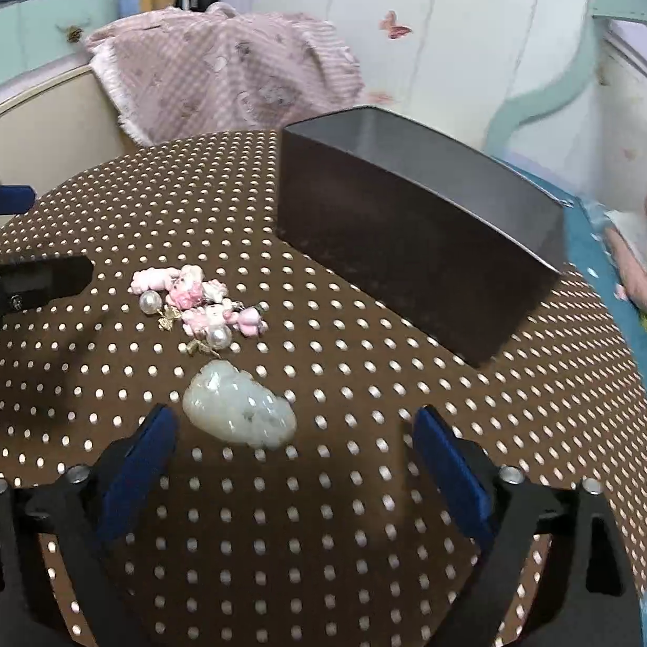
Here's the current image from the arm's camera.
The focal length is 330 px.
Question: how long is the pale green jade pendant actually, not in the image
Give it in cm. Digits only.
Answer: 4.4

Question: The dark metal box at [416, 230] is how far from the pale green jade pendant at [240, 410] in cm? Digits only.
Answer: 9.9

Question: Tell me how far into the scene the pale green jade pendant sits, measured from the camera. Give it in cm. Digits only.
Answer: 11.6

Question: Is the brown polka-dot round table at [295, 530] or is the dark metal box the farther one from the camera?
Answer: dark metal box

